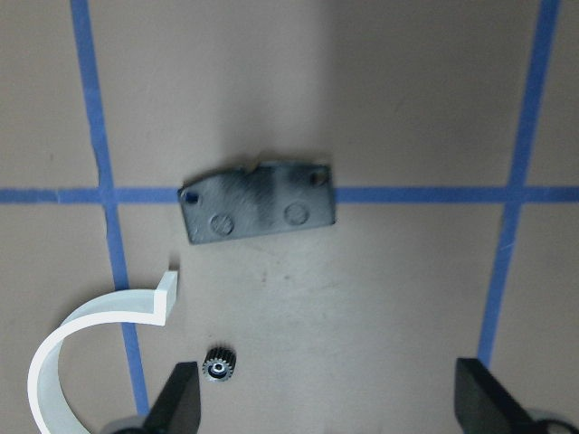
Q1. what side of the gear located at (219, 365) is the gripper on, horizontally speaking, in this image?
A1. Right

Q2. As the picture shows it, must the plate located at (258, 202) be moved right or left so that it lines up with the unmoving gripper?
A2. Right

Q3. Does the gripper undershoot the gear located at (219, 365) with its fingertips when it advances 2 inches in its pointing direction?
A3. Yep

